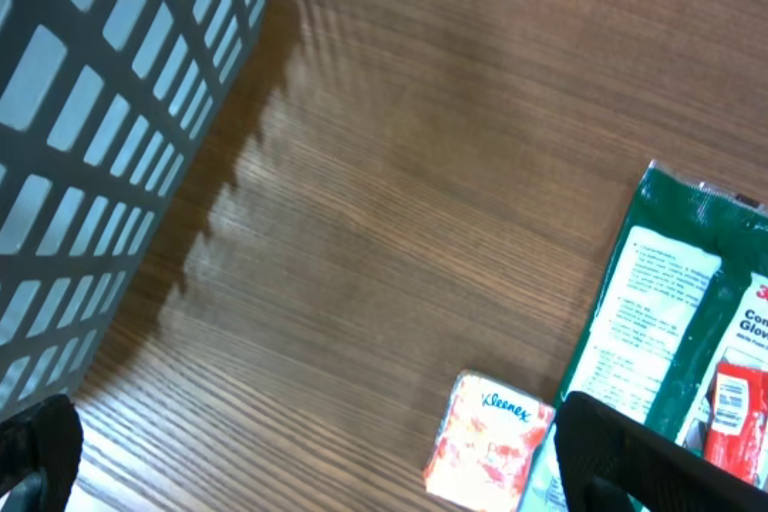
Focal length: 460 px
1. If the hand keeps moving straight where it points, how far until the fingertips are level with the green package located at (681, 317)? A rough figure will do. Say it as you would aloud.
Sixteen centimetres
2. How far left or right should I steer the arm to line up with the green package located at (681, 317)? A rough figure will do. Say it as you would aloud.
Twenty-two centimetres to the right
